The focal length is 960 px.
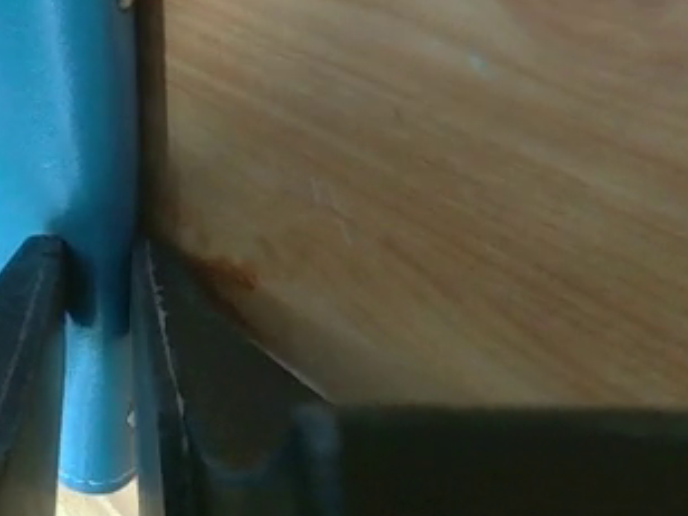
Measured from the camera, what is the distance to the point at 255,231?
128 millimetres

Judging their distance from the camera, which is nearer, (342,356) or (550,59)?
(550,59)

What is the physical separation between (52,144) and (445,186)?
0.057 m

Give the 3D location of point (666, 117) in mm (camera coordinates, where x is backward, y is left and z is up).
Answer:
(-82, -24, 11)

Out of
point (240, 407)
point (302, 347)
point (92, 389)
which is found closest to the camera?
point (240, 407)

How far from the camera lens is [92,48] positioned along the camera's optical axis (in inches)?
4.66

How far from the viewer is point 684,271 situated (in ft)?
0.284

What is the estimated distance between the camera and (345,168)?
11.1cm

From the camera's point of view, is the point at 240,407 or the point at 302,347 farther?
the point at 302,347

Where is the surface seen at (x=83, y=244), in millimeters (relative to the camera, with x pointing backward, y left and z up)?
(-136, 37, 2)

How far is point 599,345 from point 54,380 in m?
0.061

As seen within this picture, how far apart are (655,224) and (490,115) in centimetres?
1.7

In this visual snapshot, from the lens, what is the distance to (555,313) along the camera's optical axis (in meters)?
0.098

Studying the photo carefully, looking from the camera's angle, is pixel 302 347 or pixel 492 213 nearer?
pixel 492 213

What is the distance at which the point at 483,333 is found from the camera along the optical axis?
0.346ft

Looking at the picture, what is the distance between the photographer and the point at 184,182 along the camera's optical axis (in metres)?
0.136

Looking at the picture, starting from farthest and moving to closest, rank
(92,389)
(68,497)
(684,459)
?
(68,497) → (92,389) → (684,459)

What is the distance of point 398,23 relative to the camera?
97 millimetres

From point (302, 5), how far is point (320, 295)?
0.121 feet

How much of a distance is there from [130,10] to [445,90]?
4.8cm

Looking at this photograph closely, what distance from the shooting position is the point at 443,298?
108 millimetres

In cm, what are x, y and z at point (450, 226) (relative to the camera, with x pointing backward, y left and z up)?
(-10.3, -1.0, 0.3)

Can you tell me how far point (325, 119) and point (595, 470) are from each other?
0.252 ft
